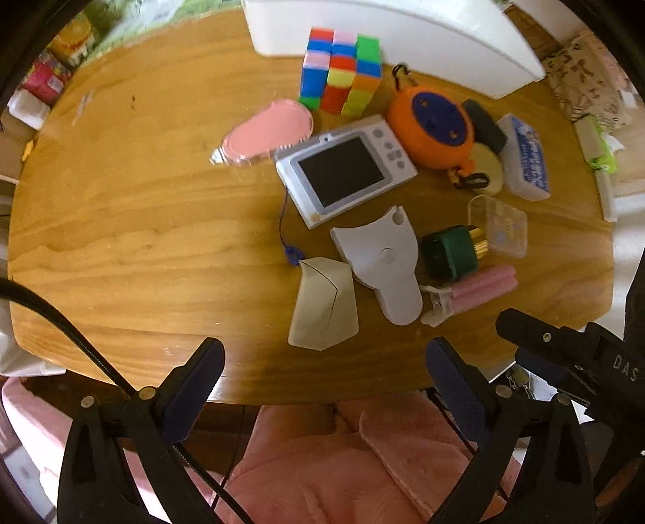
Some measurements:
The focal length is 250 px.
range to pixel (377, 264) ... 16.4 centimeters.
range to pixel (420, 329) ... 18.8 centimeters.
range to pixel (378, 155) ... 15.6 centimeters.
